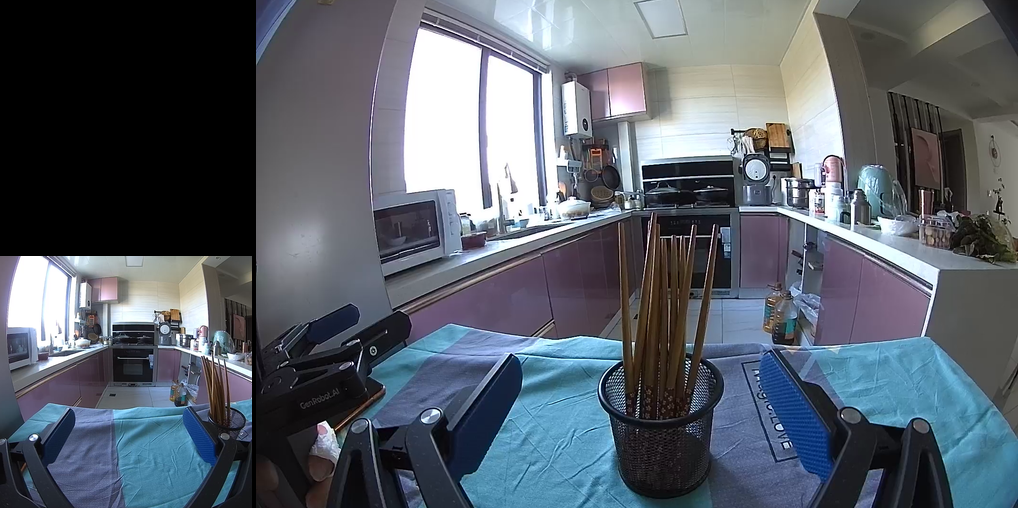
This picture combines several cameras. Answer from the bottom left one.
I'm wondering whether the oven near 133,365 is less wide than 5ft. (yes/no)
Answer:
yes
